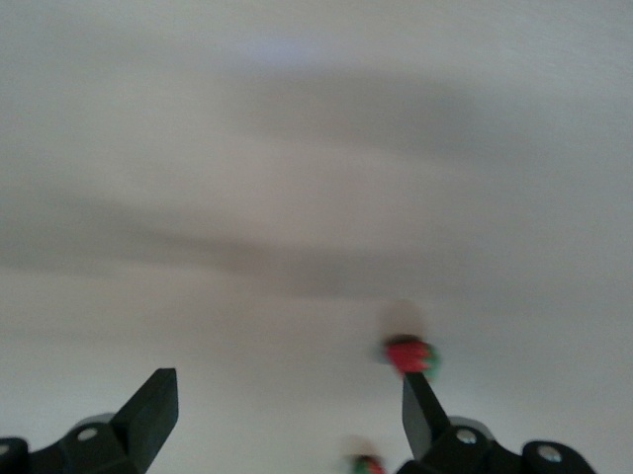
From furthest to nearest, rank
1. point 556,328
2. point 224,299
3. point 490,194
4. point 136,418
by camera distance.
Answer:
point 556,328
point 224,299
point 490,194
point 136,418

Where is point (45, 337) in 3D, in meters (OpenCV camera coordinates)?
(-0.188, 0.068, 0.261)

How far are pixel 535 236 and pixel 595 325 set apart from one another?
108mm

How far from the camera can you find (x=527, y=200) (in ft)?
0.78

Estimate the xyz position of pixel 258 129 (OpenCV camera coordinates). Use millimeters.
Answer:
(-33, -59, 206)

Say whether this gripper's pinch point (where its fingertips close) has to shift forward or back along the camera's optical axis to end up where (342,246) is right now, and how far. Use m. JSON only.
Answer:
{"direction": "forward", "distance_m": 0.081}

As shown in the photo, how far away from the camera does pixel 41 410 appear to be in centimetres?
29.4

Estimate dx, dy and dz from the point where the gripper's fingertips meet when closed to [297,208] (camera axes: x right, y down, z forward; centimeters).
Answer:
(-0.2, -7.8, 6.6)

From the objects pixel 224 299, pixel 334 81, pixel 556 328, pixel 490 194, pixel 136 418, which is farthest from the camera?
pixel 556 328

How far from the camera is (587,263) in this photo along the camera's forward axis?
0.871 ft

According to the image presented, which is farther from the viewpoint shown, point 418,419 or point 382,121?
point 382,121

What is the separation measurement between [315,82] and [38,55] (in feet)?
0.44

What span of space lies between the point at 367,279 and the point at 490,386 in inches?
6.28

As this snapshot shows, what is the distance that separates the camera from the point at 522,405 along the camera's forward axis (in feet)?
1.10

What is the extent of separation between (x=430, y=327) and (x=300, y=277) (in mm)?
107

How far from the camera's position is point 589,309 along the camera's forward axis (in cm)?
28.6

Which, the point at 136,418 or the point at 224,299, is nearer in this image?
the point at 136,418

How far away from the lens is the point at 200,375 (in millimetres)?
289

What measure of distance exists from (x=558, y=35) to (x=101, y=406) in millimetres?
390

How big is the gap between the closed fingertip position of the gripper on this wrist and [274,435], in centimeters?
20.2

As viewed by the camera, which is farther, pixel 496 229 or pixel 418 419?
pixel 496 229

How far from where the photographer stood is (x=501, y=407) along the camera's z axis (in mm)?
334

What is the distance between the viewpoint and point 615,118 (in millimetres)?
217

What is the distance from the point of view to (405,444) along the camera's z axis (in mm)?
349

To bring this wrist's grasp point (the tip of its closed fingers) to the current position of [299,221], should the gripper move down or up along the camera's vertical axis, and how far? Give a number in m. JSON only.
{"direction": "up", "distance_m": 0.070}

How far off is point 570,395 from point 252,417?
27.6 cm

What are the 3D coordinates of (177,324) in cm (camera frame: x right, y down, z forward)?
(-9.8, 6.0, 26.5)
